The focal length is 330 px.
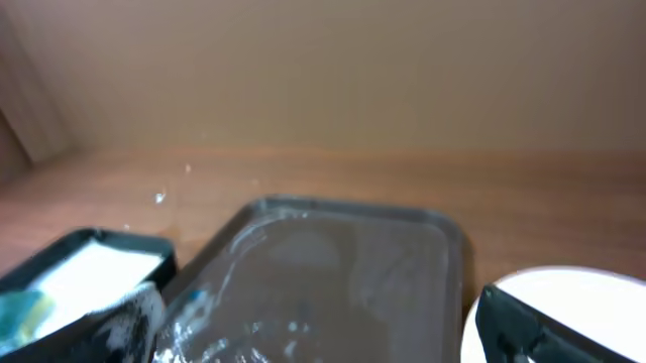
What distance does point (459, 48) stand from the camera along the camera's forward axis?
50.3cm

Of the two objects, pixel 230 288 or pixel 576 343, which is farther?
pixel 230 288

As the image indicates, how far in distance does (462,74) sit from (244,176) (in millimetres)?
409

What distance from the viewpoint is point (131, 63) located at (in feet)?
2.353

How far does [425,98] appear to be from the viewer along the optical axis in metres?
0.556

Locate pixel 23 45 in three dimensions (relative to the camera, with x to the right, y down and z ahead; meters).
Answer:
(-0.717, -0.325, 0.786)

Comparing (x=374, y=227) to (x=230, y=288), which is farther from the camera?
(x=374, y=227)

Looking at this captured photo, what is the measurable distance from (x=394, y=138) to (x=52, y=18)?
79.6 cm

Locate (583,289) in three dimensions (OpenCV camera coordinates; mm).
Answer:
(214, 89, 263)

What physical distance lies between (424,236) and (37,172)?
894 mm

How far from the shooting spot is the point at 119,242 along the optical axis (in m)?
0.421

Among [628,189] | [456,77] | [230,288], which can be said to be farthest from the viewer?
[456,77]

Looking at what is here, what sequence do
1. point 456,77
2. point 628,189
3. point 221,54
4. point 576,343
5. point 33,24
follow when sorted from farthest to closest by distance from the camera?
point 33,24 > point 221,54 > point 456,77 > point 628,189 > point 576,343

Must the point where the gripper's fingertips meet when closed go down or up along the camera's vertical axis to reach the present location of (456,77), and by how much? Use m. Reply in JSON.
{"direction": "up", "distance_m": 0.201}

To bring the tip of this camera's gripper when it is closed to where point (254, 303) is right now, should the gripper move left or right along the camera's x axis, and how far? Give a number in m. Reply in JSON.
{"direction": "left", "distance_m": 0.067}

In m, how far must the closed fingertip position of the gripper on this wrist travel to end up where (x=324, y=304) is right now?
0.247

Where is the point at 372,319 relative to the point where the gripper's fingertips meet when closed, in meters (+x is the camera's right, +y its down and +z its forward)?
(0.049, 0.093, 0.206)

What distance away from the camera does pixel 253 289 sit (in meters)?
0.354

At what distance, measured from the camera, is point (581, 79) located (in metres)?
0.470

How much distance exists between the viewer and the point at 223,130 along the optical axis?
0.732 metres

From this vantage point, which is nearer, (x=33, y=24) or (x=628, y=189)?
(x=628, y=189)

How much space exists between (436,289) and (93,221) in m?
0.537

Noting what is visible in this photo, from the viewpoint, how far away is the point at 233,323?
31.9 cm

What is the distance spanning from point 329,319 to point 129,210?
42.2 centimetres

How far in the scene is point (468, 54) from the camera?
50.3 centimetres

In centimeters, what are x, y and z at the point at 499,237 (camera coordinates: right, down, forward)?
(20.5, 6.6, 37.3)

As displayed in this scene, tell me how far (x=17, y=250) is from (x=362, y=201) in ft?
1.724
